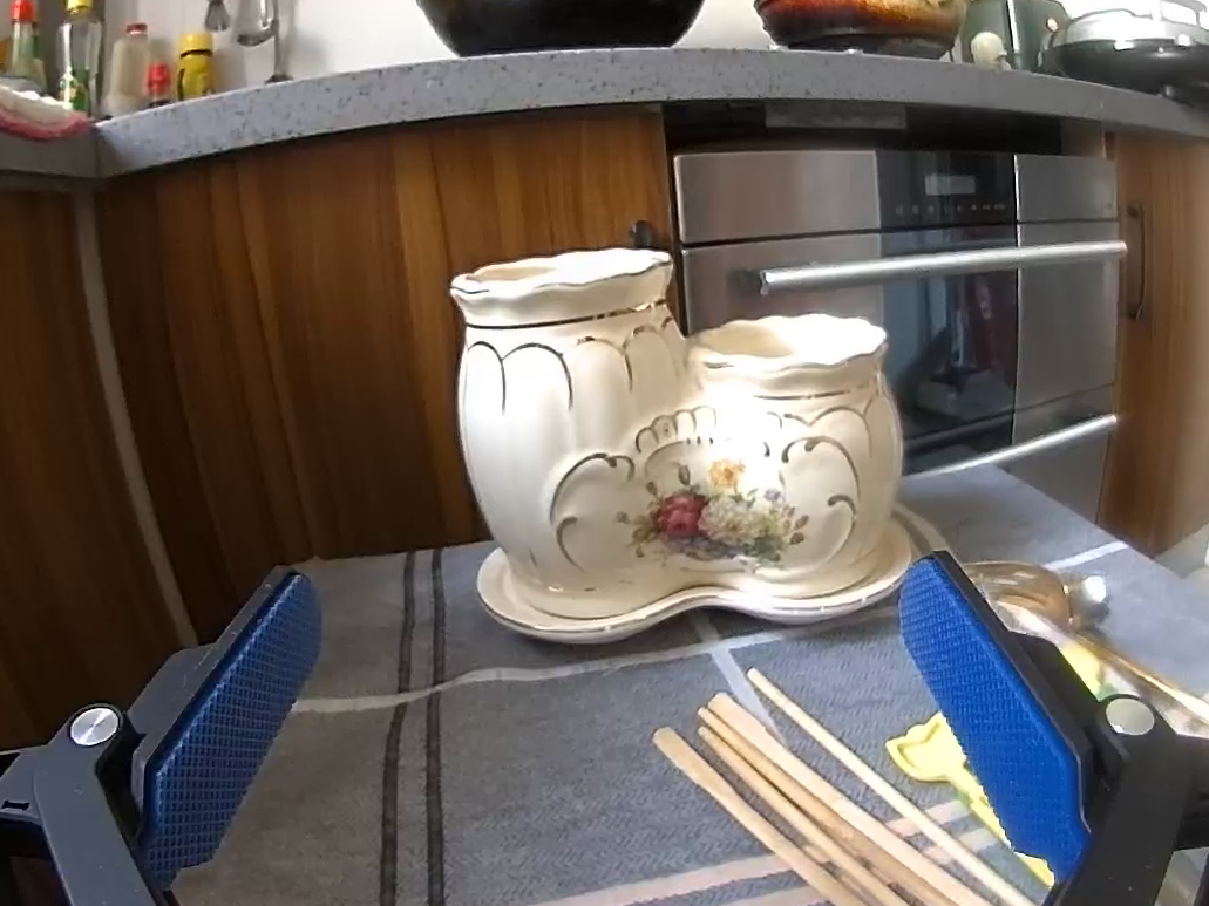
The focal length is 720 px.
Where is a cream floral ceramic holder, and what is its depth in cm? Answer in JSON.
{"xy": [656, 474], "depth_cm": 25.2}
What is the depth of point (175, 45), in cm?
87.5
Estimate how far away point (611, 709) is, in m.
0.244
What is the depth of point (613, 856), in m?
0.174
